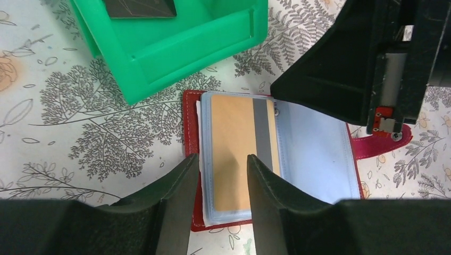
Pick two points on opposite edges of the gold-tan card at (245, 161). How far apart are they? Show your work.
Real span ~ 8.6 cm
Endpoints: (244, 97), (246, 208)
Apparent span = sqrt((246 - 244)**2 + (208 - 97)**2) = 111 px
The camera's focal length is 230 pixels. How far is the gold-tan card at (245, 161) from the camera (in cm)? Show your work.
Depth = focal length * real span / apparent span = 230 * 8.6 / 111 = 17.8 cm
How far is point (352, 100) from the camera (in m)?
0.148
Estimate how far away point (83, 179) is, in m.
0.146
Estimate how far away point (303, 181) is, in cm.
18.7
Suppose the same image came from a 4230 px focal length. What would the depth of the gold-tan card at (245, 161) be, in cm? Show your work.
Depth = focal length * real span / apparent span = 4230 * 8.6 / 111 = 327.7 cm
